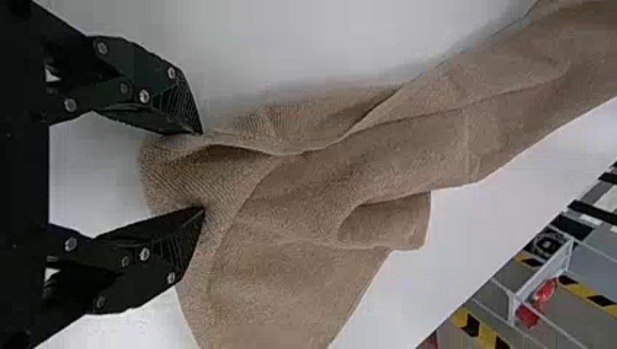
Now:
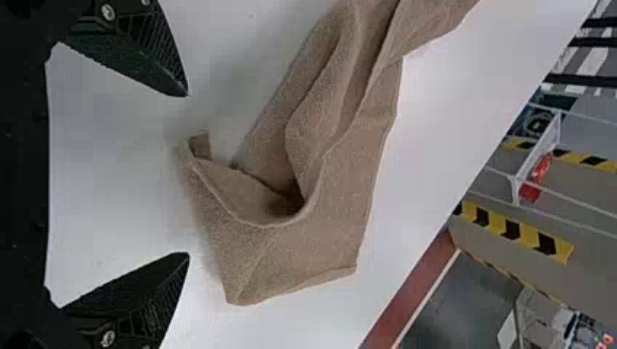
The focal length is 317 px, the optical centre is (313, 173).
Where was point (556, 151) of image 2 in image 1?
[564, 279]
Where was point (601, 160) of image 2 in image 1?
[610, 303]
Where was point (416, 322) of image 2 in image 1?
out of view
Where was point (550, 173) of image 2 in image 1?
[553, 301]
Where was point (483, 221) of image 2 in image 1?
[472, 331]
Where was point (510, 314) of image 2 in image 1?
out of view
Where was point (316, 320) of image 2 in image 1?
out of view
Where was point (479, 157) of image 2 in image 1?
[470, 284]
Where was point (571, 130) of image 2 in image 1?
[581, 260]
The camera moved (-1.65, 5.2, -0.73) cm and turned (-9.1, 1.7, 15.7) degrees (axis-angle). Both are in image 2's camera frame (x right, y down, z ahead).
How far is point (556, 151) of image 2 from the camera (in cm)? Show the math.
In image 1: (564, 279)
Lens distortion: small
Without the rotation = (564, 279) rotated by (9.1, -1.7, -15.7) degrees = (555, 158)
Parallax in y = 158 - 151 = 7 px, too small to triangulate
Depth: about 211.0 cm
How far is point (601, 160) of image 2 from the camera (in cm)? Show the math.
In image 1: (610, 303)
Lens distortion: small
Without the rotation = (610, 303) rotated by (9.1, -1.7, -15.7) degrees = (600, 168)
Parallax in y = 168 - 160 = 8 px, too small to triangulate
Depth: about 194.1 cm
